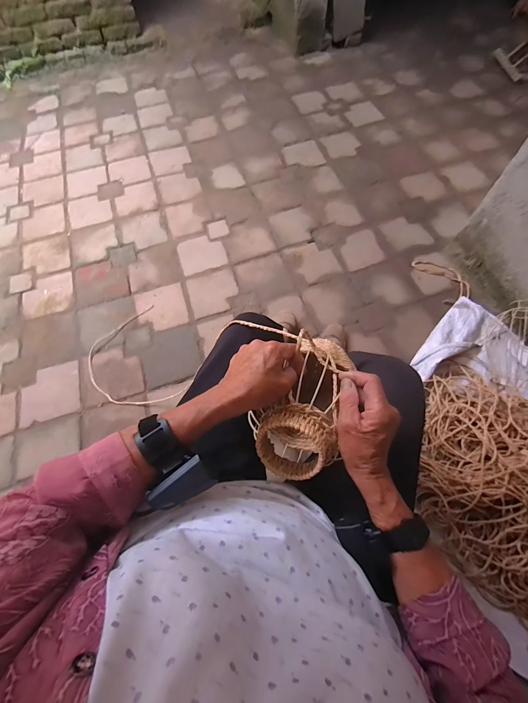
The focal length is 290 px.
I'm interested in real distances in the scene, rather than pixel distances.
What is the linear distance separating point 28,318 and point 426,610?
139.9 cm

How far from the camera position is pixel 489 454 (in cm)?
76.9

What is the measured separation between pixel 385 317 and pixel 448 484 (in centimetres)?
56.3

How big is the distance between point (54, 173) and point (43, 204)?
23.2 cm

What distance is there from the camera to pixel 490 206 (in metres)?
0.991

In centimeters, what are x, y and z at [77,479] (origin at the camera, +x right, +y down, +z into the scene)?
(-17.6, 12.1, 27.8)

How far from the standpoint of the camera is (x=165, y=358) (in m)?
1.011

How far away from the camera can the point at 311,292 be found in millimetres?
1110

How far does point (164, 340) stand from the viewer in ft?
3.432

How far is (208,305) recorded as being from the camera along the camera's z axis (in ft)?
3.610

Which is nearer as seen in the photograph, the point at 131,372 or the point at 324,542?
the point at 324,542

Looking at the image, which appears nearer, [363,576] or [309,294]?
[363,576]

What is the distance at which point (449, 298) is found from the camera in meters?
1.093

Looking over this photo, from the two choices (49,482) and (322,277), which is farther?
(322,277)

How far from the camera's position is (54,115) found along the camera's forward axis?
172.8 centimetres

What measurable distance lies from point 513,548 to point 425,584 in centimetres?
66.5

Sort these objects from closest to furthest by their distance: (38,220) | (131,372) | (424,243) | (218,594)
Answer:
1. (218,594)
2. (131,372)
3. (424,243)
4. (38,220)

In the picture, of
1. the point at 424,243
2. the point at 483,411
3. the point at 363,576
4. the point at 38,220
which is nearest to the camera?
the point at 363,576

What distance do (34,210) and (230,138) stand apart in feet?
3.321

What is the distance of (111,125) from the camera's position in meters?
1.636

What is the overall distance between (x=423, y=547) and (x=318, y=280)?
0.960 metres

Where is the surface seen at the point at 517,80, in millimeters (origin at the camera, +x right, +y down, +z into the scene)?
(1485, -1588, 1726)

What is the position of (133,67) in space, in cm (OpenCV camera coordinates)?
(-86.3, -188.9, 195.7)
